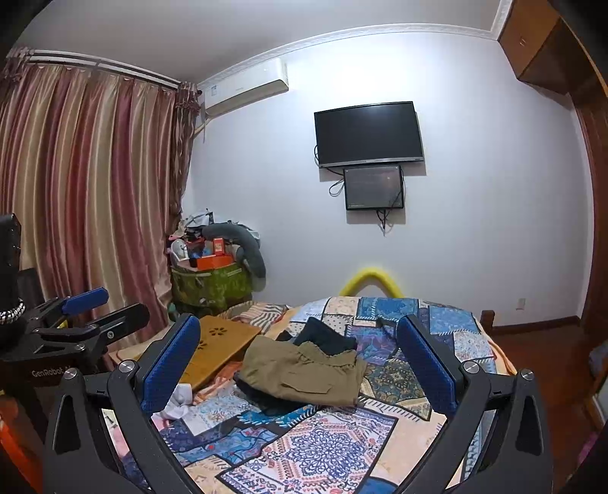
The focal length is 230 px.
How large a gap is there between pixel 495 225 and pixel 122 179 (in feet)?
9.062

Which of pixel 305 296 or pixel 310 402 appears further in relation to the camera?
pixel 305 296

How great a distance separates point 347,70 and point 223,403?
2081 millimetres

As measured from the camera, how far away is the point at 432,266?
1428mm

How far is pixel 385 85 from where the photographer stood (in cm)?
130.0

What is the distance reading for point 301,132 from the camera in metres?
1.635

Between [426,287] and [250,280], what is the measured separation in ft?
4.590

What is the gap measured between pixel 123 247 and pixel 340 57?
221.8cm

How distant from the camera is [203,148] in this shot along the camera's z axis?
2.047 metres

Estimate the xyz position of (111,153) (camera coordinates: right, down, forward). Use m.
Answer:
(-1.437, -0.766, 1.266)

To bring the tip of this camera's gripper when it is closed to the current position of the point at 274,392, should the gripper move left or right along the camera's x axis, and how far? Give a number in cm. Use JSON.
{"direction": "left", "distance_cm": 5.4}

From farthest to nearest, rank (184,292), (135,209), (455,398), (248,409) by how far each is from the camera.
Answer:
(184,292), (135,209), (248,409), (455,398)

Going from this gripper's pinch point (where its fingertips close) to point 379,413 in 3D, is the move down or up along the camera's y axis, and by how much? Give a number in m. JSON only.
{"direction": "down", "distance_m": 0.304}

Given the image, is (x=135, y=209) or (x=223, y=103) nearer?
(x=135, y=209)

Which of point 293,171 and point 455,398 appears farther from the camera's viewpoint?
point 293,171

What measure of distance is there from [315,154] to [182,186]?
1.308m

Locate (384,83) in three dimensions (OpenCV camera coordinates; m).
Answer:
(0.636, -1.233, 1.300)

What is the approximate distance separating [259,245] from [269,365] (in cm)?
143.1

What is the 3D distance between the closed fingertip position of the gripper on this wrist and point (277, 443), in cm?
33.3

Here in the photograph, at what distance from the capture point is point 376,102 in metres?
1.366

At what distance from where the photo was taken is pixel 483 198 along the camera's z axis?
3.907 feet

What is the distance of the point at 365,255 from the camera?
1609 millimetres

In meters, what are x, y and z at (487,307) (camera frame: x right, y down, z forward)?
(1.410, 0.411, 1.287)

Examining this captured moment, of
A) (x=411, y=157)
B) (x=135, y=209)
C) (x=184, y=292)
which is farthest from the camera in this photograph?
(x=184, y=292)

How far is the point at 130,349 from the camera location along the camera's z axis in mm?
991

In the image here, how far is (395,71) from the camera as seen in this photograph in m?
1.241

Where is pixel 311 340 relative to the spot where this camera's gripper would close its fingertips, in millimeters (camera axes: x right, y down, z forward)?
(39, 224, 535)
